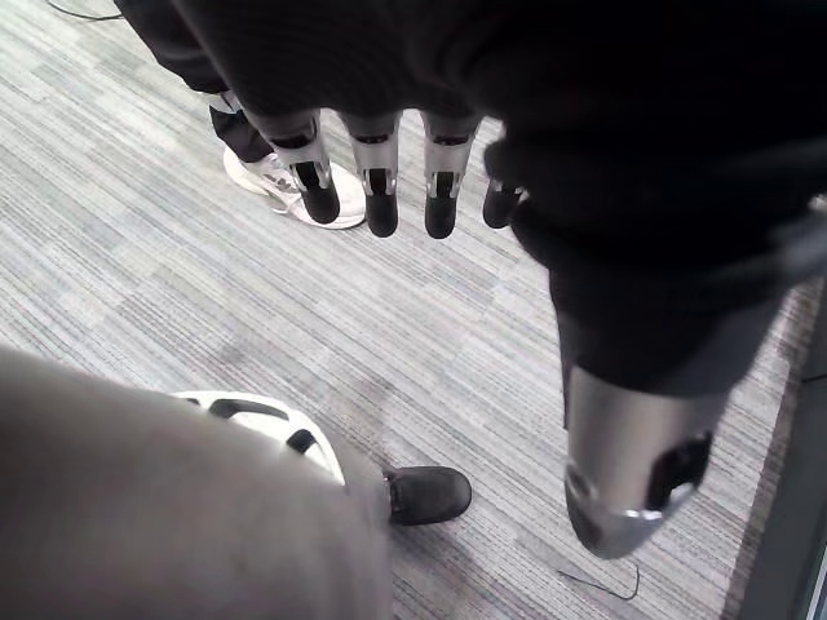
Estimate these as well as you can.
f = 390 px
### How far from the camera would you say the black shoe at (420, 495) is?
19.7 inches

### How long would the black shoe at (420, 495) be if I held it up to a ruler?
4.2 inches

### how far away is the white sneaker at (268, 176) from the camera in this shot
27.5 inches

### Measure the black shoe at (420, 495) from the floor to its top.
1.6 inches

